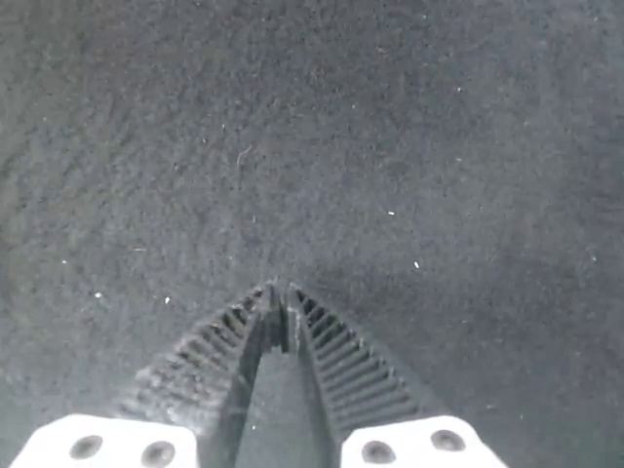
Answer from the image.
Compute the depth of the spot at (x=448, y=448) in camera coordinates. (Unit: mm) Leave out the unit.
78
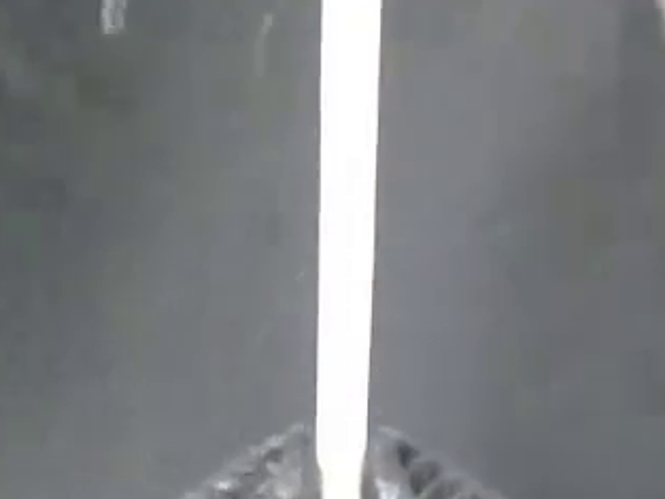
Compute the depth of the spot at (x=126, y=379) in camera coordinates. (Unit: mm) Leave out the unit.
198
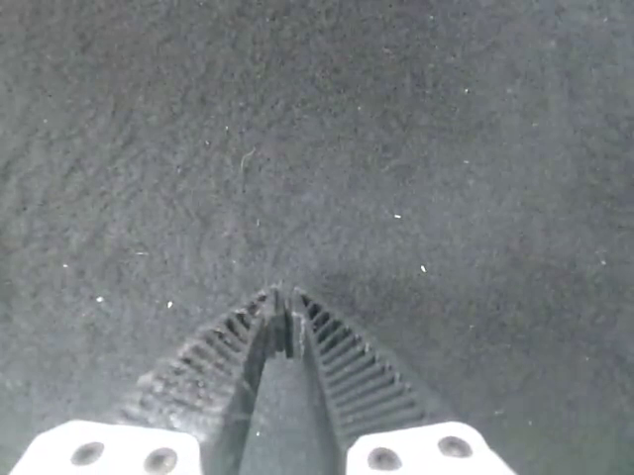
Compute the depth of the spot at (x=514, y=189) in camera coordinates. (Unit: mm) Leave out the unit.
152
